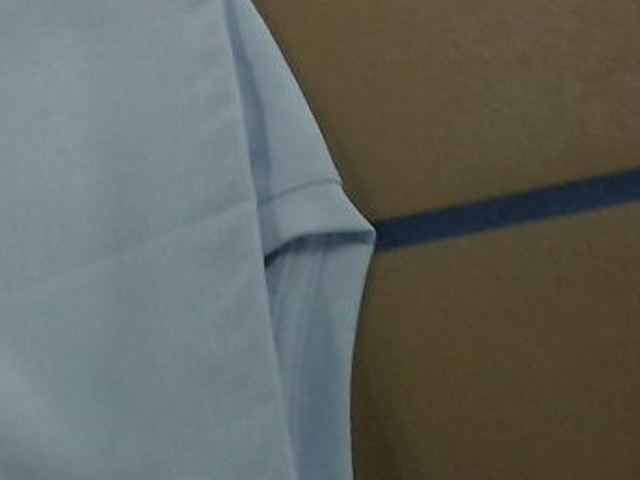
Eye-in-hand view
If you measured from the camera, how much farther would the spot at pixel [177, 101] be than the spot at pixel [356, 384] (cm)? Return JSON.
=> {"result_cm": 4.3}
Distance of the spot at pixel [149, 453] from the lens (cm)? Return JSON.
=> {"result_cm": 24.4}
From where this photo was taken, how far away is the spot at pixel [512, 231] (cm)? Return JSON.
=> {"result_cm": 24.8}
Quick sanity check: the spot at pixel [540, 108] more than 10 centimeters out from the camera? Return JSON.
=> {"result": true}
